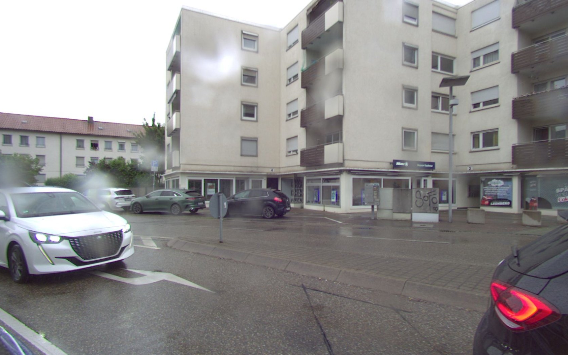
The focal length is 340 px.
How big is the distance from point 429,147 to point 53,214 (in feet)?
73.2

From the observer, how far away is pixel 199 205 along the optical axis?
18832 millimetres

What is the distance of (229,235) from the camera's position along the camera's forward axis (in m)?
10.4

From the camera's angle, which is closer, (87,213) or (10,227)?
(10,227)

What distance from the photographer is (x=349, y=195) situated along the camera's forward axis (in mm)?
19934

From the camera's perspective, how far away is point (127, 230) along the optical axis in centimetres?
592

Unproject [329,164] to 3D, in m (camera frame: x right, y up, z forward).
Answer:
(2.84, 0.77, 20.87)

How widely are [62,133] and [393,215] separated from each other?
2071 inches

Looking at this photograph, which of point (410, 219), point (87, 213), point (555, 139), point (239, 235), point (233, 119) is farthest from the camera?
point (233, 119)

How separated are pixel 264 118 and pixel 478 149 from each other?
1591 centimetres

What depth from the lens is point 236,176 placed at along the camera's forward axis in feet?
86.5

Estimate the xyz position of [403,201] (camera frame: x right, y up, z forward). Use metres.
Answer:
(5.50, -1.08, 15.41)

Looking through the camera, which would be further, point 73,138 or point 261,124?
point 73,138

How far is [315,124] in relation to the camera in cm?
2297

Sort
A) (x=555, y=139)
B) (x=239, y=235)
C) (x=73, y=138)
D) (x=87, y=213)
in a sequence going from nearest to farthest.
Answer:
(x=87, y=213)
(x=239, y=235)
(x=555, y=139)
(x=73, y=138)

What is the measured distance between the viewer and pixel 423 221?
14991mm

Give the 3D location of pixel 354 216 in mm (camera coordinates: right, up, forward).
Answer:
(4223, -2250, 20075)

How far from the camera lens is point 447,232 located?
499 inches

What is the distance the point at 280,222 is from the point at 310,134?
401 inches

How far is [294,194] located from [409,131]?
404 inches

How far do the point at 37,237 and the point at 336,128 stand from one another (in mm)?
20277

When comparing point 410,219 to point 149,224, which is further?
point 410,219

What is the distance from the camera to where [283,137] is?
27.5 m
